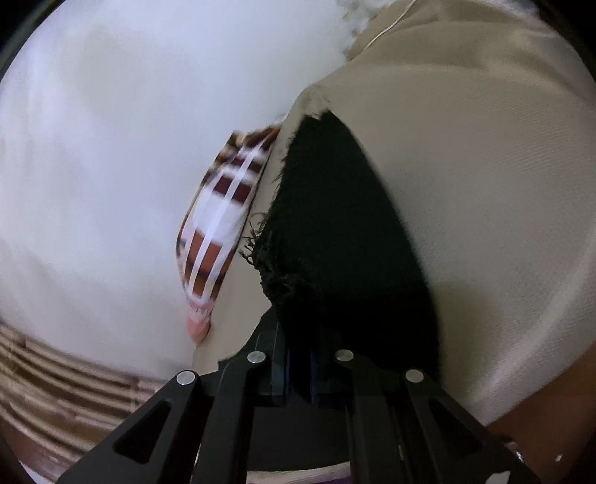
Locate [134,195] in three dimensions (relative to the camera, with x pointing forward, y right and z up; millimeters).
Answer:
(574, -505, 174)

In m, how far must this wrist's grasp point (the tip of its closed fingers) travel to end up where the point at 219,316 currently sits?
0.507

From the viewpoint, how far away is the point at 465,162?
0.112 metres

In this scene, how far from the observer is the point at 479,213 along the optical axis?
10.0 cm

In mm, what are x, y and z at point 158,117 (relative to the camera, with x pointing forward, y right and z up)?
(477, -384, 376)

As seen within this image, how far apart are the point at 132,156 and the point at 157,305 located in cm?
60.6

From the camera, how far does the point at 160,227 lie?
0.661 meters

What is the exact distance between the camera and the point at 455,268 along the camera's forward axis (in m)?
0.108

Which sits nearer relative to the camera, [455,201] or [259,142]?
[455,201]

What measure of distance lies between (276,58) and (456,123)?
59.1cm

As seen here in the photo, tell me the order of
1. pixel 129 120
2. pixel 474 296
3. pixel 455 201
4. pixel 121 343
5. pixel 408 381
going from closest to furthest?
pixel 408 381
pixel 474 296
pixel 455 201
pixel 129 120
pixel 121 343

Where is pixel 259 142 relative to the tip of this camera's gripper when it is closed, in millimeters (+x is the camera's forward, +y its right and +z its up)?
(380, -86, 302)

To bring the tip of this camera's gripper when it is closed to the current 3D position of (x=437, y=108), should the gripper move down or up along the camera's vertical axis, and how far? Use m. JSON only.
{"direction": "up", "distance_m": 0.155}

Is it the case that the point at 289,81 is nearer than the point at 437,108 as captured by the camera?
No

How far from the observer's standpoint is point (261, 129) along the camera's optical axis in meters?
0.589

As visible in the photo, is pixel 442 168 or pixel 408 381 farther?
pixel 442 168

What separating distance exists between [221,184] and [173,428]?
21.90 inches

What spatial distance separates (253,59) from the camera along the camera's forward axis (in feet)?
1.497

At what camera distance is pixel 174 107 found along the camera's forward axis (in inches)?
18.82

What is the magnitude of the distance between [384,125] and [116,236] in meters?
0.832

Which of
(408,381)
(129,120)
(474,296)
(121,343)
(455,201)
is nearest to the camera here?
(408,381)

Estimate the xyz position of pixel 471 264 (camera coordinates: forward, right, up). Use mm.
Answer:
(100, 100, -8)

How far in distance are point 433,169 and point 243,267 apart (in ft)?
1.339

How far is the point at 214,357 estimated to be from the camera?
0.561 metres

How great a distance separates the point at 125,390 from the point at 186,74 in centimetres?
159.3

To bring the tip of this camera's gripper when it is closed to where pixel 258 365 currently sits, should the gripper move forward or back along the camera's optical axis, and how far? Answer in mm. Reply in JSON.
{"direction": "back", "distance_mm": 56}

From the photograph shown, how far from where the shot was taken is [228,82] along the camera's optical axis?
18.98 inches
